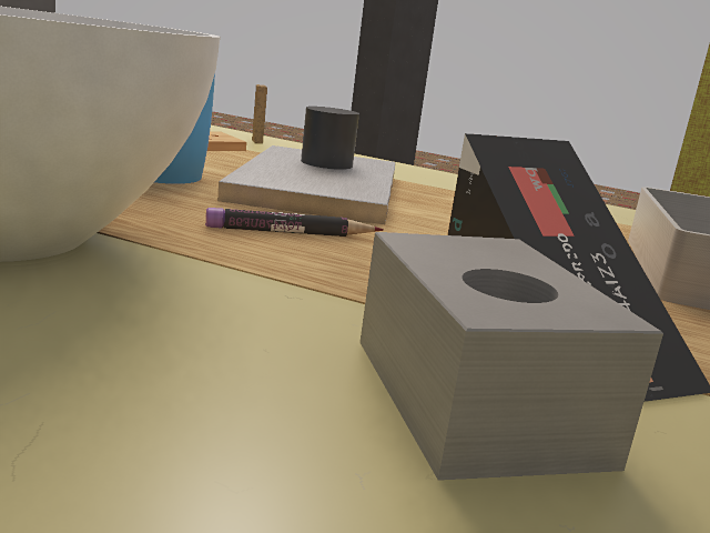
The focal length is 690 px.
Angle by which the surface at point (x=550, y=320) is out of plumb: 90°
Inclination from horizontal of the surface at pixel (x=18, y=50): 86°
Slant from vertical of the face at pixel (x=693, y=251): 0°
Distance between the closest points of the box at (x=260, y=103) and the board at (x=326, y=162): 83 millimeters
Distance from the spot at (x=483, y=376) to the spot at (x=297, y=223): 208 millimeters
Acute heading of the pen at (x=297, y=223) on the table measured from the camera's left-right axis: 10°
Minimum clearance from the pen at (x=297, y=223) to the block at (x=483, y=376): 126 millimeters
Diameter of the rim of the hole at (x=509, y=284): 27 millimeters
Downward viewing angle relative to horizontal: 18°
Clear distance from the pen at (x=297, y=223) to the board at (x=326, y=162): 31 millimeters
